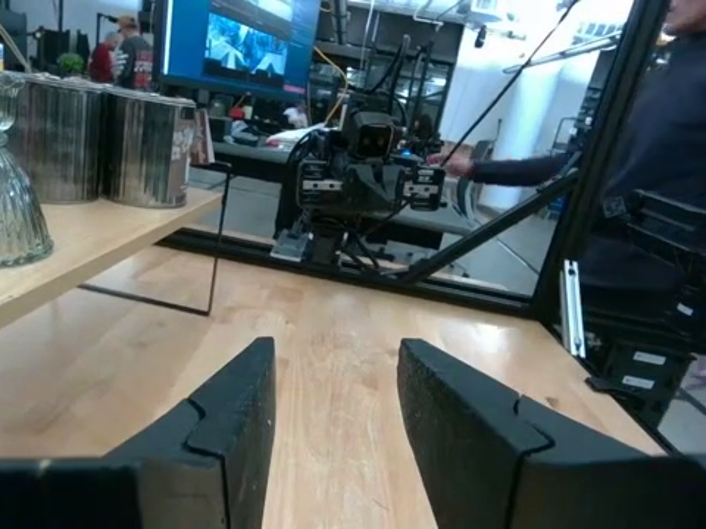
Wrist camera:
### does the squat silvery metal cylinder @ [149, 119] fall within 0.2m of gripper tips
(Y/N)
N

